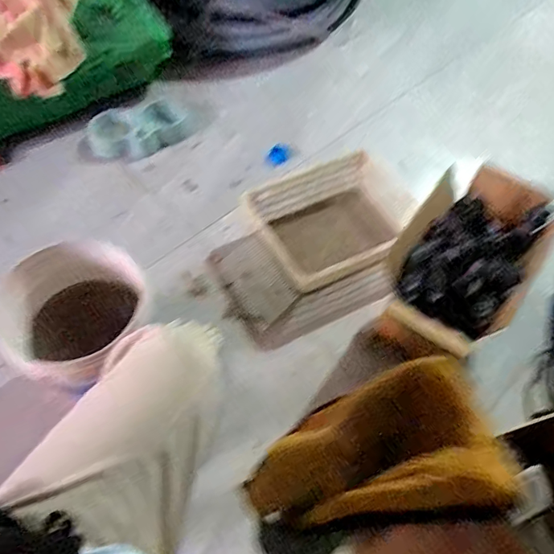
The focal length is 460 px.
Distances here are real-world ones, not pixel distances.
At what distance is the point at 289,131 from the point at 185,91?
1.371 ft

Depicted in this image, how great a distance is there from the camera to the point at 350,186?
1.30m

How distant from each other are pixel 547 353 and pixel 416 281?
41.8 cm

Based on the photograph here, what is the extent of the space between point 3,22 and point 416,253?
1235 millimetres

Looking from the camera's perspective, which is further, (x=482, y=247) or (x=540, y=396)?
(x=540, y=396)

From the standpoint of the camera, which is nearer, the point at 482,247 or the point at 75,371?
the point at 75,371

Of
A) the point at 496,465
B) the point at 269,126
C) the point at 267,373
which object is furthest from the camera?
the point at 269,126

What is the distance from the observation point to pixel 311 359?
1047 millimetres

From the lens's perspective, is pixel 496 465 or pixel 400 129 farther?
pixel 400 129

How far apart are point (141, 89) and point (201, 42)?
0.26m

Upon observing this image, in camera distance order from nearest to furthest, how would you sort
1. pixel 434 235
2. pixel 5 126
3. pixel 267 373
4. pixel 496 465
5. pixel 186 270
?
pixel 496 465 < pixel 434 235 < pixel 267 373 < pixel 186 270 < pixel 5 126

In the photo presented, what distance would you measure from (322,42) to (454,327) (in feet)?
4.31

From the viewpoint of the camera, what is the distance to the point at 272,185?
4.089ft

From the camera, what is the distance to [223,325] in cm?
109.6

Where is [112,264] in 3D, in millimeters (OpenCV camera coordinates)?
(-326, -24, 915)

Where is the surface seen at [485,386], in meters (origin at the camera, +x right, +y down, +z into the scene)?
(0.471, 0.248, 1.039)

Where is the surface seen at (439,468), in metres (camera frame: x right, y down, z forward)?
(0.082, 0.097, 0.230)

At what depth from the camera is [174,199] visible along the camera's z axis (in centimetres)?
132.4

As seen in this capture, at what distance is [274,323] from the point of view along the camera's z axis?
1.10 metres

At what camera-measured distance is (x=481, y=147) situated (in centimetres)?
163.7

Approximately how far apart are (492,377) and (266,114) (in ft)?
4.02

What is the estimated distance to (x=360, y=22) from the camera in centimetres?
190.5

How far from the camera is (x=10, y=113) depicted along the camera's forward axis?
1329 mm
